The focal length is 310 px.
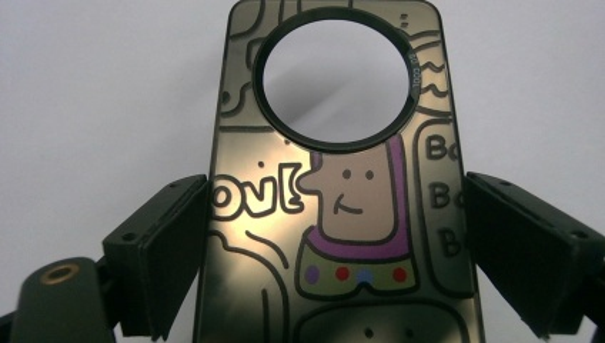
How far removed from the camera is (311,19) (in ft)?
0.346

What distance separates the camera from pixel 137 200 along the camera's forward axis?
13.7 cm

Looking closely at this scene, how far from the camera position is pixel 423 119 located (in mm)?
93

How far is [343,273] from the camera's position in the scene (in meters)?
0.079

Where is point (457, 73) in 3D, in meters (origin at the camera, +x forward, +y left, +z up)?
(0.162, -0.081, 0.052)

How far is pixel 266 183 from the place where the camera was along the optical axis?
0.087 metres

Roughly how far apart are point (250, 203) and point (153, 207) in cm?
2.5

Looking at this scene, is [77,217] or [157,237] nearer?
[157,237]

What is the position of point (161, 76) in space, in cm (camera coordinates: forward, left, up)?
(16.1, 7.3, 5.0)

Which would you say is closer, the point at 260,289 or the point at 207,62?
the point at 260,289

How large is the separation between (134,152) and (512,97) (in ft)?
0.620

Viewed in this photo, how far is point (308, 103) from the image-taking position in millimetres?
155

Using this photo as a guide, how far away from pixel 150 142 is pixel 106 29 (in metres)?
0.080

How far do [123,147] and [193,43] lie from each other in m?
0.068

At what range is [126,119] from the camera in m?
0.151

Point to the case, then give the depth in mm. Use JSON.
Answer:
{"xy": [343, 215], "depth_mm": 84}

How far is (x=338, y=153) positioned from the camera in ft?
0.289

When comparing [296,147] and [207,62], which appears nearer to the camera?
[296,147]
